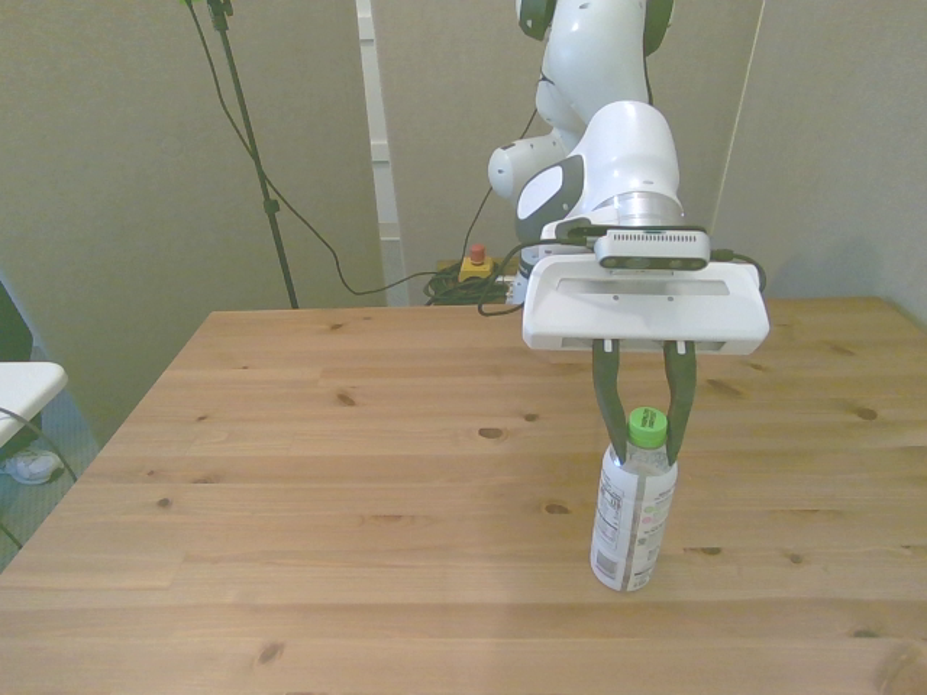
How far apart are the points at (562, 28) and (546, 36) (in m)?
0.026
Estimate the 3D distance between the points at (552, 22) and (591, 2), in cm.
11.2
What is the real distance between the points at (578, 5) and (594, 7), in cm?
4.0
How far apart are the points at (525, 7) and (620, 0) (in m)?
0.188
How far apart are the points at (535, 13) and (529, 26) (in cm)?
2.8
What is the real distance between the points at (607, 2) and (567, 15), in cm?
12.6
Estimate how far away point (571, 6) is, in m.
0.736
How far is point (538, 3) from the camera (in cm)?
74.9
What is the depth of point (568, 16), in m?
0.750
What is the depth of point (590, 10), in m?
0.650
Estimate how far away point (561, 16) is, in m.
0.753
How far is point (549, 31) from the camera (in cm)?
77.2
